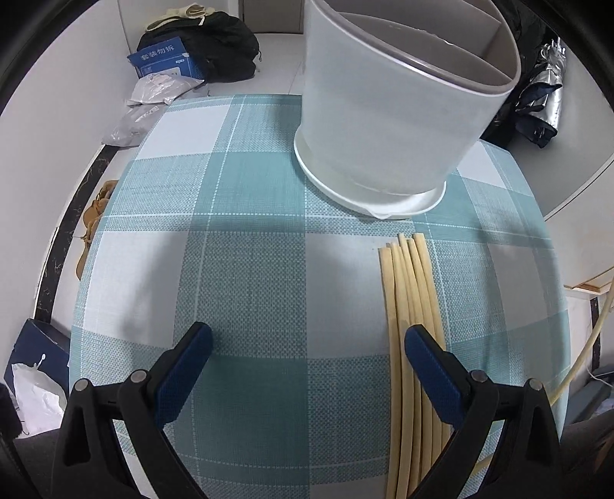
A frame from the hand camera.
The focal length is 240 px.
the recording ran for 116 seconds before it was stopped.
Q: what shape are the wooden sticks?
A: long, thin and straight
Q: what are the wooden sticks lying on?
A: the wooden sticks are lying on the checked cloth.
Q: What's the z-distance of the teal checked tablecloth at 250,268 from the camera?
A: Approximately 0.127 m.
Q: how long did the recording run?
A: 116 seconds
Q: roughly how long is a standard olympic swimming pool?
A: 50 metres
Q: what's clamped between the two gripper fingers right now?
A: nothing, they're open
